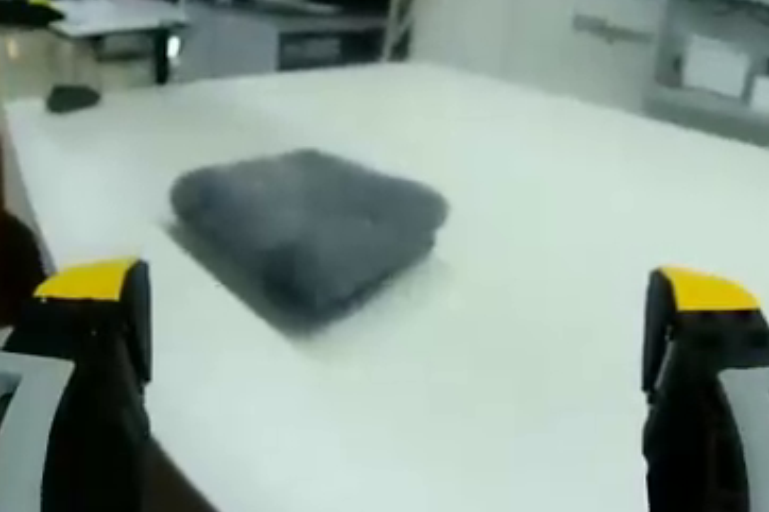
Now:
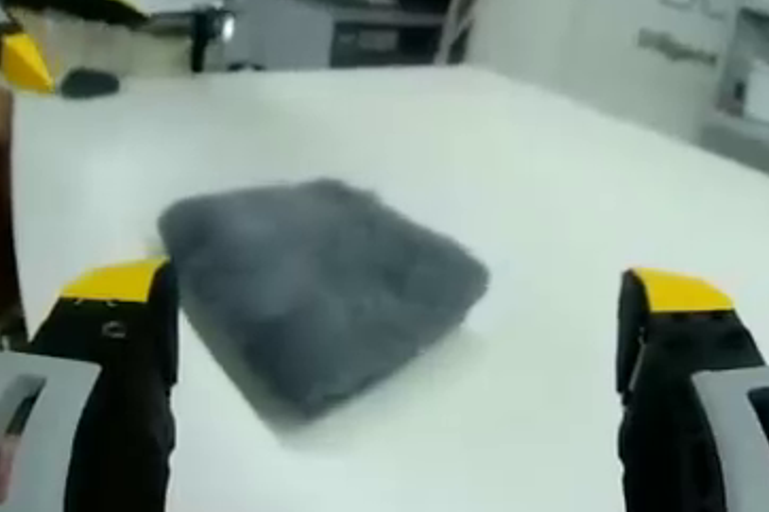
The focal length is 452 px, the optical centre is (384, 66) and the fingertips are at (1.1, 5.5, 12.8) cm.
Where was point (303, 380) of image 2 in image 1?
[309, 288]
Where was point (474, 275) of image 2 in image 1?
[436, 205]
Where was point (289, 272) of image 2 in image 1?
[284, 215]
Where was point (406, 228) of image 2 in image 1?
[376, 178]
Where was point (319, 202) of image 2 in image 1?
[301, 166]
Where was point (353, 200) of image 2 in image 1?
[329, 162]
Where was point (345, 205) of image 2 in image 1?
[322, 166]
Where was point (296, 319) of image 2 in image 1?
[297, 245]
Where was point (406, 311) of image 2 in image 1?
[385, 236]
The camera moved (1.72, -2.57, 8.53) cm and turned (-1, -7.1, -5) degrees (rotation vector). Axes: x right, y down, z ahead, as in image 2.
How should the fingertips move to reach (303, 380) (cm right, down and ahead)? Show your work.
Match in image 1: (309, 288)
Lens distortion: too large to triangulate
Estimated depth ≈ 19.5 cm
Right of the camera ≈ -4.3 cm
Down from the camera ≈ 16.7 cm
Offset = (right, down, depth) - fingertips = (-4.3, 16.7, 19.5) - (1.1, 5.5, 12.8) = (-5.4, 11.2, 6.7) cm
Is that point where the fingertips would close? no
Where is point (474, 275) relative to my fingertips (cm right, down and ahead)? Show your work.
Match in image 1: (436, 205)
Lens distortion: too large to triangulate
Estimated depth ≈ 29.0 cm
Right of the camera ≈ 6.4 cm
Down from the camera ≈ 14.7 cm
Offset = (right, down, depth) - fingertips = (6.4, 14.7, 29.0) - (1.1, 5.5, 12.8) = (5.3, 9.2, 16.2) cm
Is that point where the fingertips would close? no
